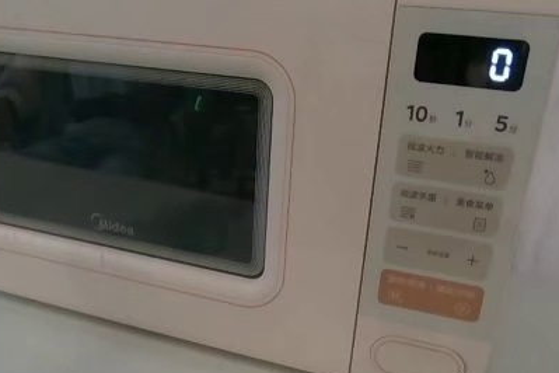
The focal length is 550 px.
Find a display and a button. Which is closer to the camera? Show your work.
Display: pixel (450, 59), depth ≈ 27.2 cm
Button: pixel (433, 365), depth ≈ 33.3 cm
Comparison: 27.2 < 33.3
Closer: display
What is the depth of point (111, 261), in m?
0.39
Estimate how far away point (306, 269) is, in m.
0.34
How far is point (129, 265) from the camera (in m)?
0.38
